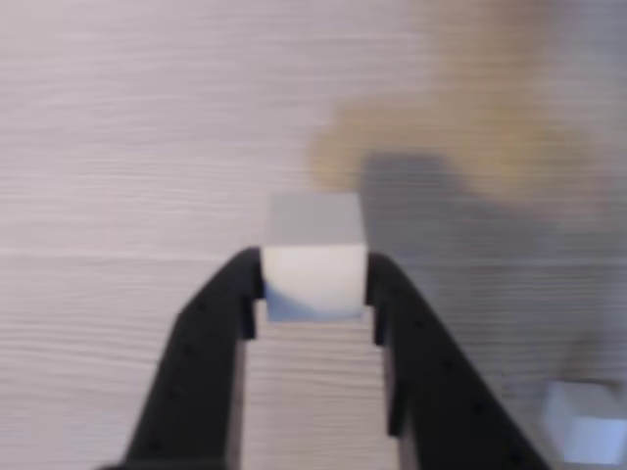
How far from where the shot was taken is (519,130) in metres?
0.169

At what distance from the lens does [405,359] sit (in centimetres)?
8.2

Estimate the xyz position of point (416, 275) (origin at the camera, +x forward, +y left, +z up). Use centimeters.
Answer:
(17.7, -4.6, -2.2)

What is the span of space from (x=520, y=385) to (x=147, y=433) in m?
0.182

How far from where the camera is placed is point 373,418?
0.652ft

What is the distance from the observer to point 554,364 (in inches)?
7.24

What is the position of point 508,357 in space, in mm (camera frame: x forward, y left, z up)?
(183, -95, -63)

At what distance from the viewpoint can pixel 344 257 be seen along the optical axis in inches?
4.47

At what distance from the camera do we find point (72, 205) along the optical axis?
168mm

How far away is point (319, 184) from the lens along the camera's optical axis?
0.568 ft

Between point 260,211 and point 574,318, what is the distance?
0.518 ft

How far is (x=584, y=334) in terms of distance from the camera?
183 mm
